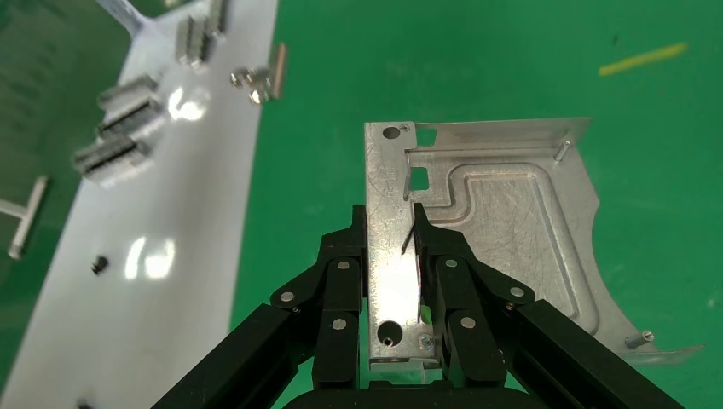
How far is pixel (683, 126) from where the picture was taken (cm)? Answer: ~25.6 centimetres
